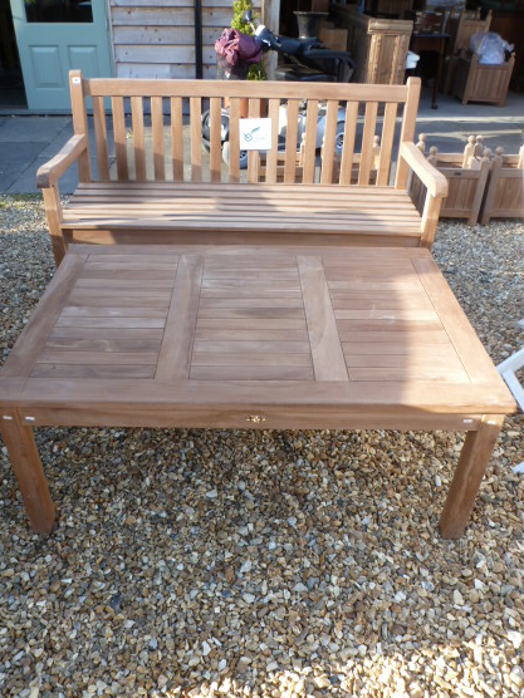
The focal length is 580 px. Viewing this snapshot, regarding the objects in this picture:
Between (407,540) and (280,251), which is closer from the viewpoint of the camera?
(407,540)

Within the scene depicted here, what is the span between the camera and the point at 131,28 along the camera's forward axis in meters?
6.68

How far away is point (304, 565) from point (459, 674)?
55 centimetres

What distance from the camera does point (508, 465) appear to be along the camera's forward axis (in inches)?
95.1

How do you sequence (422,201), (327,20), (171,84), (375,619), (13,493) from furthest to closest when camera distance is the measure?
(327,20)
(422,201)
(171,84)
(13,493)
(375,619)

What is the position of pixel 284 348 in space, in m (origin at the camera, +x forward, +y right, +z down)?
(1.94, 0.08, 0.00)

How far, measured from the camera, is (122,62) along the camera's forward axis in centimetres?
686

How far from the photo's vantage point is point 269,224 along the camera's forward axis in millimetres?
2936

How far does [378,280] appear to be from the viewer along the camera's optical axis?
7.77ft

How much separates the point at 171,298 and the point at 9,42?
948 centimetres

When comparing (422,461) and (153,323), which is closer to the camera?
(153,323)

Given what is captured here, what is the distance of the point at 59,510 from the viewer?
214cm

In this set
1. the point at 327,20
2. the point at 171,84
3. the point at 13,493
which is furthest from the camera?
the point at 327,20

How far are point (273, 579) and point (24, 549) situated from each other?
34.0 inches

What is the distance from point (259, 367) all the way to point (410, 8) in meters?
8.99

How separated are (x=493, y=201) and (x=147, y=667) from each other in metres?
4.04

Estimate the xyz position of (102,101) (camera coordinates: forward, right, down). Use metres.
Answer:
(3.38, -0.95, -1.47)

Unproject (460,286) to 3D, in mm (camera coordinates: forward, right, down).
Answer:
(3708, 1264, -397)

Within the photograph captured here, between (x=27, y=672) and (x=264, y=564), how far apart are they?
0.78 meters

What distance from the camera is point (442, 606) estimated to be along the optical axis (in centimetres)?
187

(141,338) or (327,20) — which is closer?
(141,338)

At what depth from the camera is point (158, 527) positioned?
82.1 inches

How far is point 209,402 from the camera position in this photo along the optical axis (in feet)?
5.59
